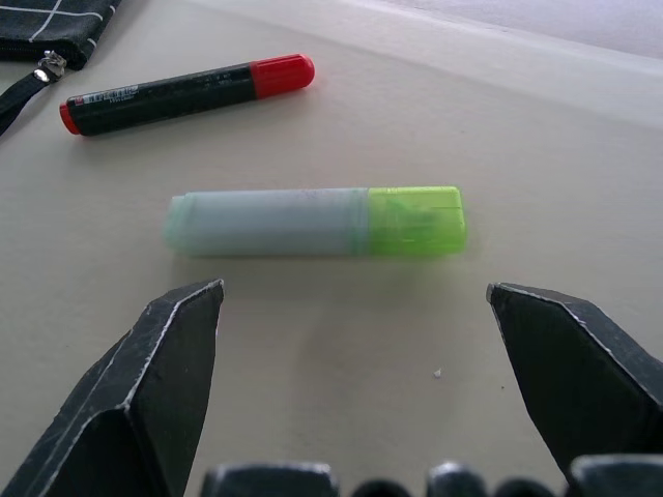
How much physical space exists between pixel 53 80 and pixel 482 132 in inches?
8.44

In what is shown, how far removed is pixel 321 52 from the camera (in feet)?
0.669

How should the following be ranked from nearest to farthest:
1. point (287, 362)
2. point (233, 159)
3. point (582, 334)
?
1. point (582, 334)
2. point (287, 362)
3. point (233, 159)

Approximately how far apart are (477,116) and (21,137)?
0.694 feet

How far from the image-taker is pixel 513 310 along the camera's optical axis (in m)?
0.092

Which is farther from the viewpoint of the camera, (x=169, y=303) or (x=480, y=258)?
(x=480, y=258)

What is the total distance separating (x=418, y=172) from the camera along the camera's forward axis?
0.163 m

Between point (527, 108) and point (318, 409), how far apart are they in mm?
152

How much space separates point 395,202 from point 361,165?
0.118 ft

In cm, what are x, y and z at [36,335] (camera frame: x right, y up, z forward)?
(-9.9, -3.0, 13.8)

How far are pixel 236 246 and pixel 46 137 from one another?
0.410ft

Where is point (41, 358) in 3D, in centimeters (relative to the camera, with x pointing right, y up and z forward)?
(-9.4, -3.7, 13.4)

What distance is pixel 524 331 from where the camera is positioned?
87 mm

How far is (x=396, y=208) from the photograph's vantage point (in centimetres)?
13.7

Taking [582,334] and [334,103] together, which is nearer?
[582,334]

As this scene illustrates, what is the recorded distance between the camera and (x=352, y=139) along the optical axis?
175 millimetres

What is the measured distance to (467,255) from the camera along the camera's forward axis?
143 millimetres

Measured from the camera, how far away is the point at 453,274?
14.0 cm

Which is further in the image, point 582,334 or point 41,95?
point 41,95

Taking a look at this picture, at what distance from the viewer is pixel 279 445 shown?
0.112m

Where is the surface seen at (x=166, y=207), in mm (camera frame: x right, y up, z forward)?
(-65, 16, 165)

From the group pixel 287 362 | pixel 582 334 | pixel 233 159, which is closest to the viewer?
pixel 582 334
